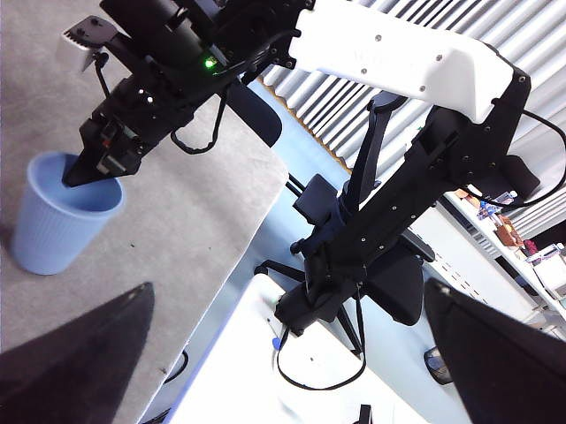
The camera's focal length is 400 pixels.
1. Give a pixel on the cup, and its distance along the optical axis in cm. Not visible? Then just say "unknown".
[53, 230], 35.9 cm
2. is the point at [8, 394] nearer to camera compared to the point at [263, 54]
Yes
